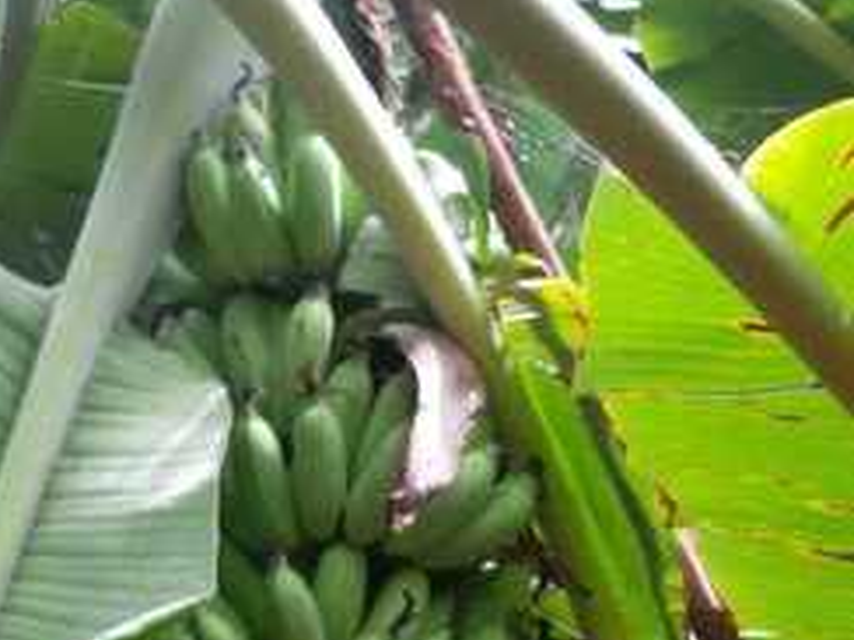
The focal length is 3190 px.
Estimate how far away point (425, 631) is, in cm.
241.7
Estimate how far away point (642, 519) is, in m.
2.524
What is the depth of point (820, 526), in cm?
240.9
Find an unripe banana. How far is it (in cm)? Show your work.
Location: (320, 470)
Edge pixels: (316, 400), (320, 540)
Apparent size = sqrt((320 - 316)^2 + (540 - 400)^2) = 140 px
Actual size: about 10.6 cm
Depth = focal length * actual size / apparent size = 3190 * 10.6 / 140 = 241.5 cm
